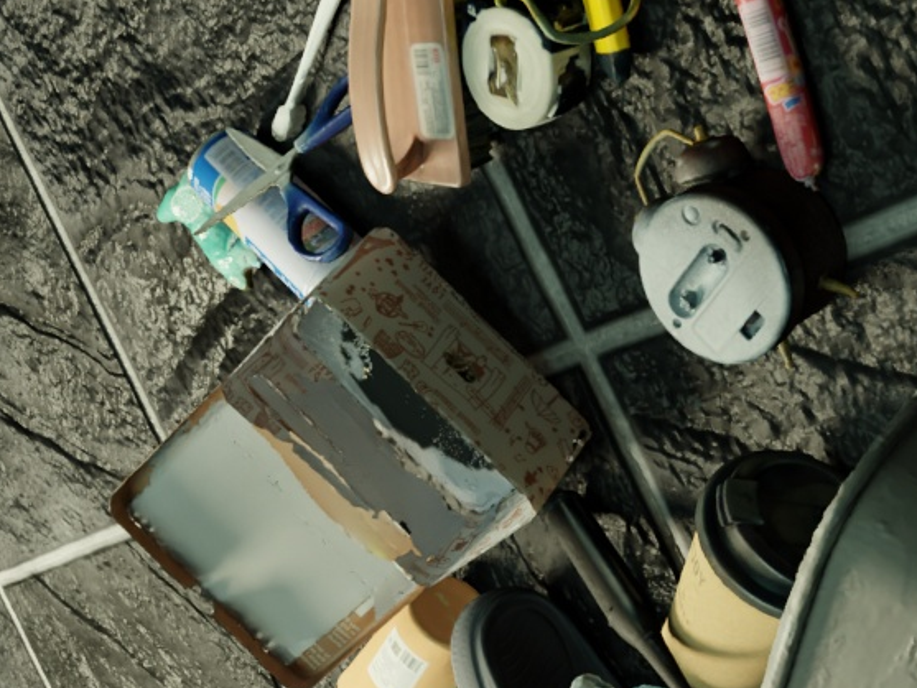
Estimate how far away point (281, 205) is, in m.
0.92
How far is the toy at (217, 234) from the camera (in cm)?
102.5
